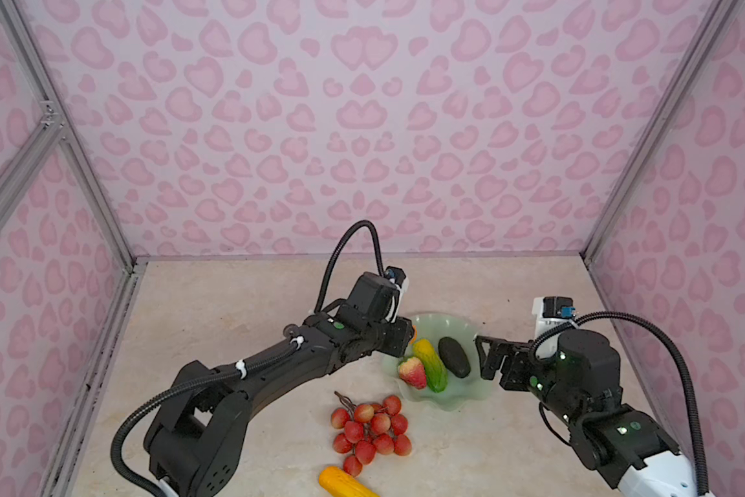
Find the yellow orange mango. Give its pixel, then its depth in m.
(350, 490), 0.829 m
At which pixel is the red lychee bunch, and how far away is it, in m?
(365, 431), 0.896 m
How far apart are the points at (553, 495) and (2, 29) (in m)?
1.242
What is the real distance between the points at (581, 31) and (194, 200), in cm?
85.3
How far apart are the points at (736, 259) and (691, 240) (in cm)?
11.4
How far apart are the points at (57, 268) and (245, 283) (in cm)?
40.2
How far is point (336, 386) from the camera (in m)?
0.998
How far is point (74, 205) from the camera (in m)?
1.045
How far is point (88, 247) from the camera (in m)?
1.105
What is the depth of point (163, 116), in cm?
98.2
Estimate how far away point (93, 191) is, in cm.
108.5
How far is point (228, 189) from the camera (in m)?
1.118
